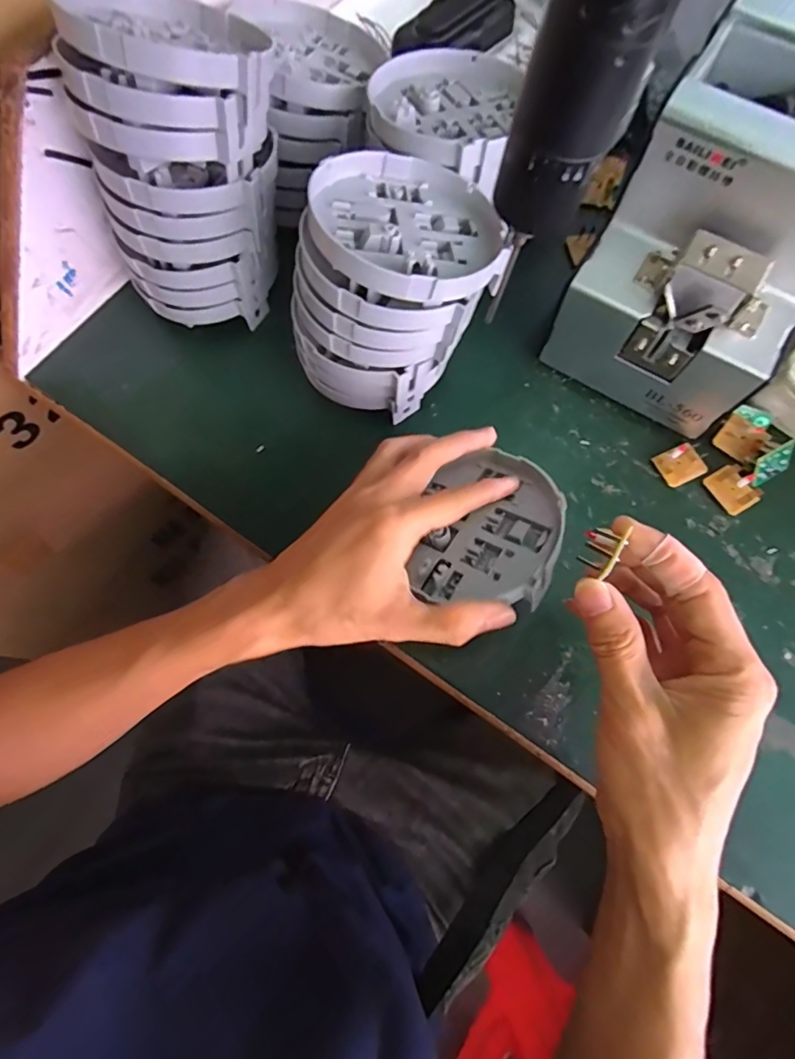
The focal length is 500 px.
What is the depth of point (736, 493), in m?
0.334
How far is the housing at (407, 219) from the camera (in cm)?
26.8
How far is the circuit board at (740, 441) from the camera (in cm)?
34.4
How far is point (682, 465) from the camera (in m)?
0.339
